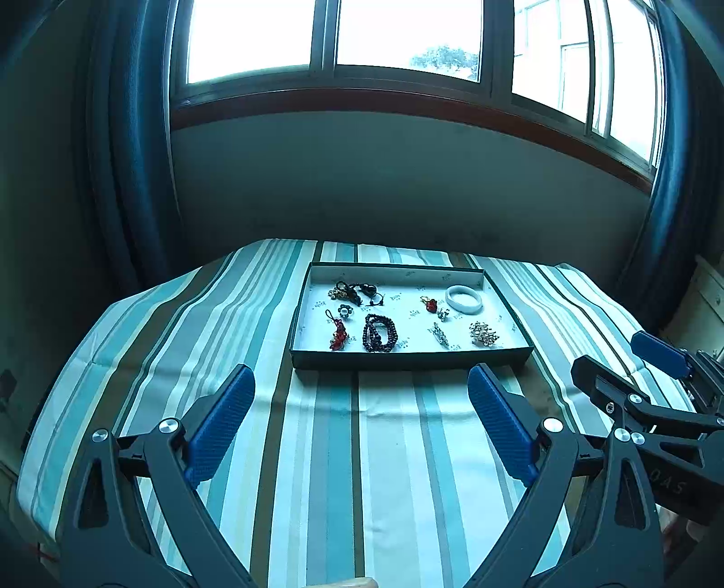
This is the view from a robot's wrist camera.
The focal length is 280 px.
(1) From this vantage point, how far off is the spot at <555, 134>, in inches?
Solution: 25.5 inches
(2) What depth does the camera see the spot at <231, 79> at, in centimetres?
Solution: 63.6 centimetres
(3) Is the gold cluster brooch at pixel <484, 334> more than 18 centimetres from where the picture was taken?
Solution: yes
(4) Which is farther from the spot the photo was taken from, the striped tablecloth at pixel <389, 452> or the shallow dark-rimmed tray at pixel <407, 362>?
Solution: the shallow dark-rimmed tray
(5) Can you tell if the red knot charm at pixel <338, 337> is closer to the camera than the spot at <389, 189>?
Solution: yes
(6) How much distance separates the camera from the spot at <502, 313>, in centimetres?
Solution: 43.0 centimetres
